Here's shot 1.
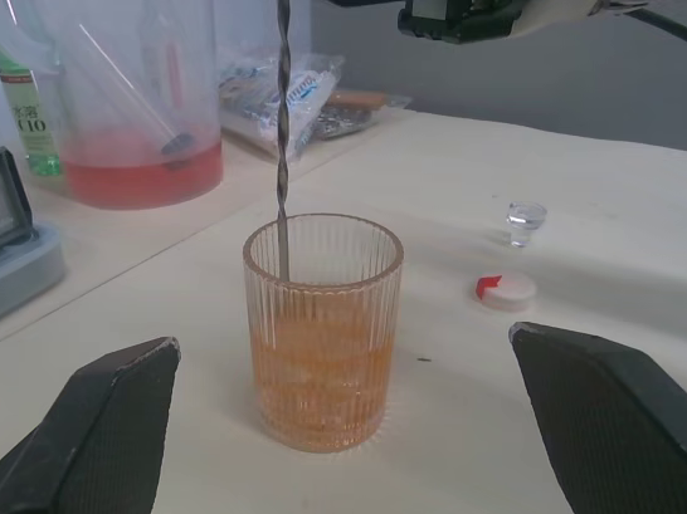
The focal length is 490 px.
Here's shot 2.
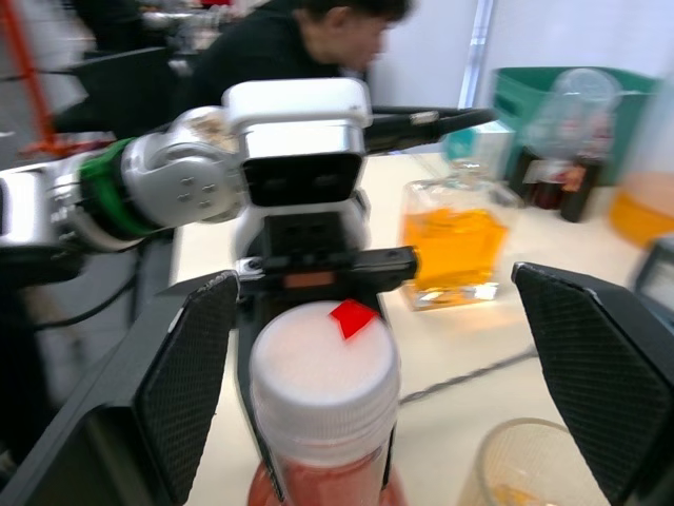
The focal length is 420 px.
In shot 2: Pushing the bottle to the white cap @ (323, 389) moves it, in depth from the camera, closer
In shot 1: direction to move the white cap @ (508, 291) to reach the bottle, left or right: left
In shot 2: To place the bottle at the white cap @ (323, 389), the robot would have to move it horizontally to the left in the image.
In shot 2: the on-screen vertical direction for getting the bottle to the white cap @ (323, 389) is down
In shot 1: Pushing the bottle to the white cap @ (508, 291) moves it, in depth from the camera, closer
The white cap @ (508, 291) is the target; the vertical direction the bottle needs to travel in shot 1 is down.
